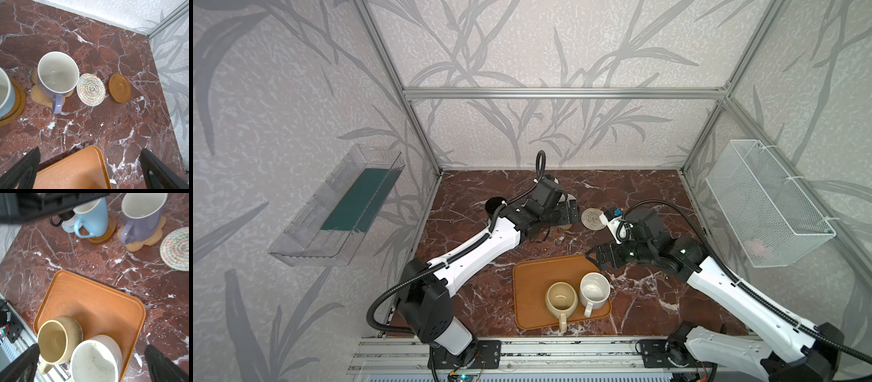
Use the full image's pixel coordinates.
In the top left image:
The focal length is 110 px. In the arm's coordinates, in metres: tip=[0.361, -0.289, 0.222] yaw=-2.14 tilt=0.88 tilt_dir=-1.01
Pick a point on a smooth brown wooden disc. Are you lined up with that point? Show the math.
Smooth brown wooden disc: at (119, 88)
Spot straight below the gripper: (51, 139)
Gap right in the image ≈ 0.231 m
Gap up in the image ≈ 0.162 m
Image right, in the arm's axes = (cos(yaw), sin(yaw)) = (cos(-2.14), sin(-2.14)) = (-0.539, -0.842)
Image up, in the arm's axes = (-sin(yaw), cos(yaw)) = (0.842, -0.539)
Move = gap right × image right + gap up × image up = 0.231 × (-0.539, -0.842) + 0.162 × (0.842, -0.539) = (0.012, -0.282) m
New position = tip + move = (0.361, -0.289) + (0.012, -0.282) = (0.373, -0.571) m
Length of the move = √(0.012² + (-0.282)²) = 0.282 m
Lined up (within 0.02 m)? 0.282 ≥ 0.02, so no
